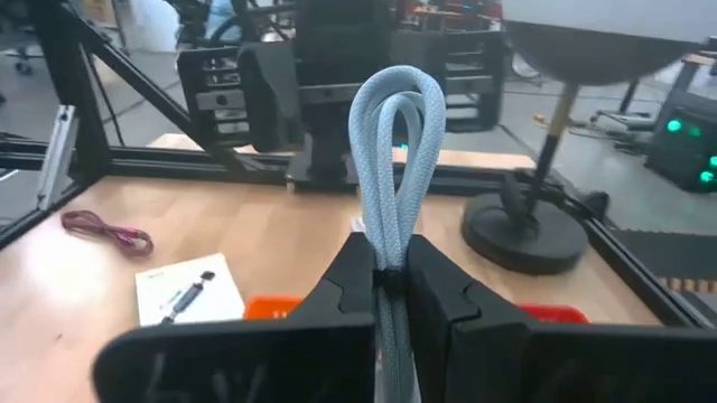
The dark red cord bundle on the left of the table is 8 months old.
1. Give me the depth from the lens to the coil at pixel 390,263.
9.7 centimeters.
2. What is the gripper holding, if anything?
A looped, light blue-grey braided cord
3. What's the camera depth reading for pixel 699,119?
266.5 centimeters.
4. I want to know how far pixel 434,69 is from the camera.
21.4 centimeters.
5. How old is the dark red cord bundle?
The dark red cord bundle is 8 months old.
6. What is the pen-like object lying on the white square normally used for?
Writing or drawing
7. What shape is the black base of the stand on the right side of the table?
Round, like a disc
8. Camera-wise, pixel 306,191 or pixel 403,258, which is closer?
Pixel 403,258.
